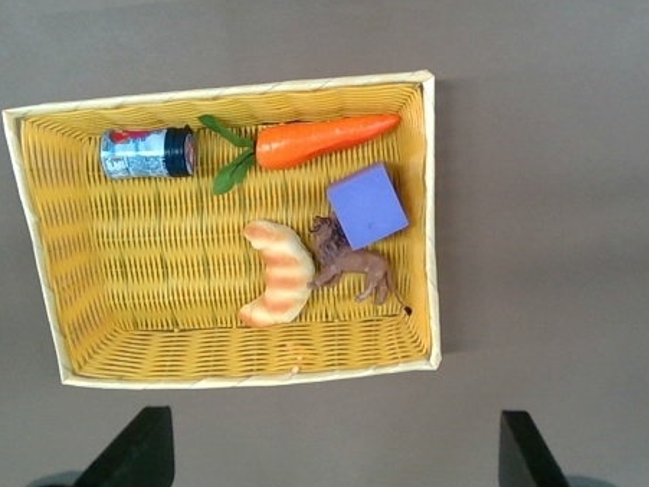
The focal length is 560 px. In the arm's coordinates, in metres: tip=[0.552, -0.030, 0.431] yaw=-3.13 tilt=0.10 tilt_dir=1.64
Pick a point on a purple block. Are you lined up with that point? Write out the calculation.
Purple block: pixel (364, 199)
Spot straight below the gripper: (360, 199)
Offset right in the image ≈ 0.004 m
Offset up in the image ≈ 0.000 m
Image right, in the arm's axes = (cos(yaw), sin(yaw)) = (cos(-3.13), sin(-3.13)) = (-1.000, -0.012)
Image up, in the arm's axes = (-sin(yaw), cos(yaw)) = (0.012, -1.000)
Move = offset right · image right + offset up · image up = 0.004 · (-1.000, -0.012) + 0.000 · (0.012, -1.000) = (-0.004, 0.000) m
Target = tip + move = (0.552, -0.030) + (-0.004, 0.000) = (0.548, -0.030) m
Length of the move = √((-0.004)² + 0.000²) = 0.004 m
Lined up (within 0.02 m)? 0.004 < 0.02, so yes
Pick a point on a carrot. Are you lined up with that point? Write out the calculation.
Carrot: pixel (284, 146)
Spot straight below the gripper: (360, 199)
Offset right in the image ≈ -0.071 m
Offset up in the image ≈ 0.050 m
Image right, in the arm's axes = (cos(yaw), sin(yaw)) = (cos(-3.13), sin(-3.13)) = (-1.000, -0.012)
Image up, in the arm's axes = (-sin(yaw), cos(yaw)) = (0.012, -1.000)
Move = offset right · image right + offset up · image up = -0.071 · (-1.000, -0.012) + 0.050 · (0.012, -1.000) = (0.072, -0.049) m
Target = tip + move = (0.552, -0.030) + (0.072, -0.049) = (0.624, -0.079) m
Length of the move = √(0.072² + (-0.049)²) = 0.087 m
Lined up (within 0.02 m)? 0.087 ≥ 0.02, so no
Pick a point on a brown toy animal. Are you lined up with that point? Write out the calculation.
Brown toy animal: pixel (338, 260)
Spot straight below the gripper: (360, 199)
Offset right in the image ≈ -0.024 m
Offset up in the image ≈ -0.066 m
Image right, in the arm's axes = (cos(yaw), sin(yaw)) = (cos(-3.13), sin(-3.13)) = (-1.000, -0.012)
Image up, in the arm's axes = (-sin(yaw), cos(yaw)) = (0.012, -1.000)
Move = offset right · image right + offset up · image up = -0.024 · (-1.000, -0.012) + (-0.066) · (0.012, -1.000) = (0.023, 0.066) m
Target = tip + move = (0.552, -0.030) + (0.023, 0.066) = (0.575, 0.036) m
Length of the move = √(0.023² + 0.066²) = 0.070 m
Lined up (within 0.02 m)? 0.070 ≥ 0.02, so no
